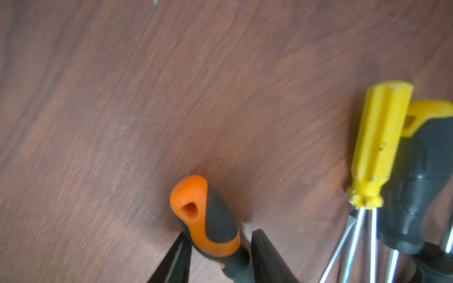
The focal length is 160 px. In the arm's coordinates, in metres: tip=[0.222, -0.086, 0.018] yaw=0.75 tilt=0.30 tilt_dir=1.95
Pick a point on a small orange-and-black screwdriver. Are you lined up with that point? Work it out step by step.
Small orange-and-black screwdriver: pixel (208, 220)
Spot straight below the gripper: (223, 234)
Gap right in the image ~ -0.009 m
Gap up in the image ~ 0.022 m
Image right, in the arm's axes = (cos(yaw), sin(yaw)) = (cos(0.75), sin(0.75)) = (0.732, 0.682)
Image up, in the arm's axes = (-sin(yaw), cos(yaw)) = (-0.682, 0.732)
Move = gap right * image right + gap up * image up = -0.009 * (0.732, 0.682) + 0.022 * (-0.682, 0.732) = (-0.022, 0.010) m
New position = tip + move = (0.222, -0.086) + (-0.022, 0.010) = (0.200, -0.076) m
Length of the move = sqrt((-0.022)**2 + 0.010**2) = 0.024 m
Lined up (within 0.02 m)? 0.024 >= 0.02, so no
